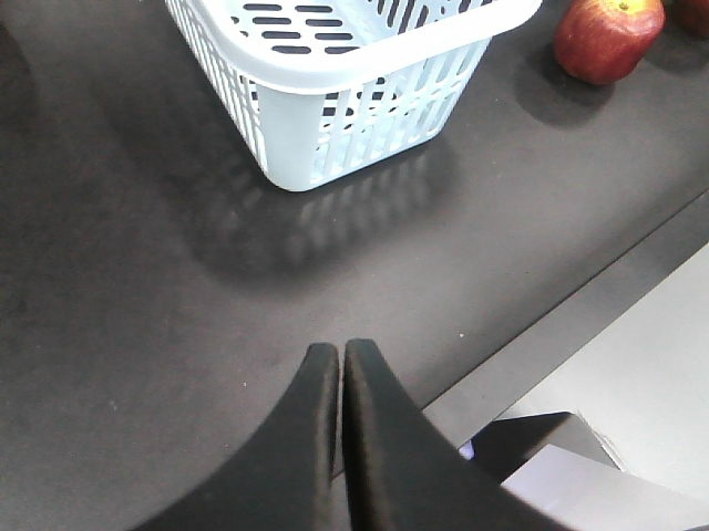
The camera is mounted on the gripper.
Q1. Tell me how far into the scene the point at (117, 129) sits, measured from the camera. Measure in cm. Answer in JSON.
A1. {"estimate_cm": 40.7}

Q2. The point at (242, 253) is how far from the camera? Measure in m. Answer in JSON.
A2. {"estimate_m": 0.371}

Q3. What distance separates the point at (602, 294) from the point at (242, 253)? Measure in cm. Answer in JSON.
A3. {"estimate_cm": 22.4}

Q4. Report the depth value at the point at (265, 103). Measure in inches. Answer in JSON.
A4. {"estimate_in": 11.7}

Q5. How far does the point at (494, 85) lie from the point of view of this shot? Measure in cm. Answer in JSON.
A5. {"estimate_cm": 46.8}

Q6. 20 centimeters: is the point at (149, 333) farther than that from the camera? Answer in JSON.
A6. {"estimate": true}

